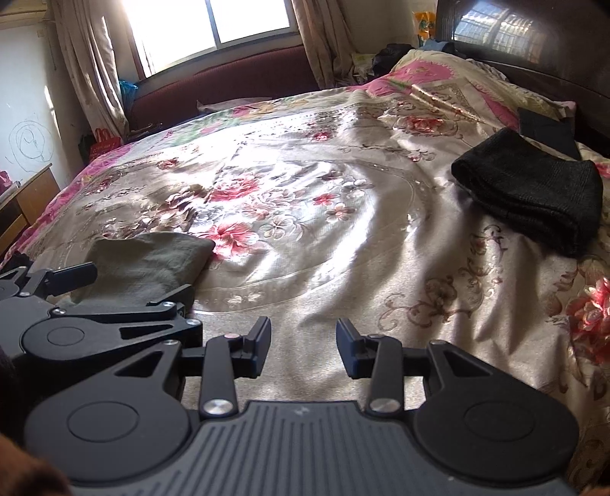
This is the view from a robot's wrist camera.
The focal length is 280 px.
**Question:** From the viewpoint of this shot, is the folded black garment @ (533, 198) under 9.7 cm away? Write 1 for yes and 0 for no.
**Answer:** 0

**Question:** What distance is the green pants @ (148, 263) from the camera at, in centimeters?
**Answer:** 29.1

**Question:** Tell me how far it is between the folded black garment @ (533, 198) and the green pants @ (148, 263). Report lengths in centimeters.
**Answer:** 44.7

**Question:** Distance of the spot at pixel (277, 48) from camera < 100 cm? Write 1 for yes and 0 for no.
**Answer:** 0

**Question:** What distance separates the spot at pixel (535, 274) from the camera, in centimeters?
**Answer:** 22.2

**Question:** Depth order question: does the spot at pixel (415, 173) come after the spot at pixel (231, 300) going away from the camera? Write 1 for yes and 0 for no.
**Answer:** 1

